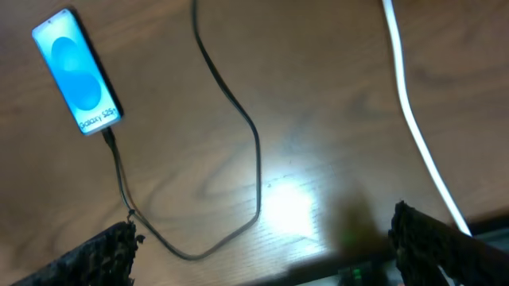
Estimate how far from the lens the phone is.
13.5 in
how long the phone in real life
6.2 in
